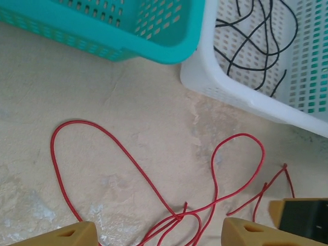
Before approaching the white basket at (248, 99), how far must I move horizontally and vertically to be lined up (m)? 0.084 to the right, then 0.014 up
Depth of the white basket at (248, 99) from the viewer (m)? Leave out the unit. 0.215
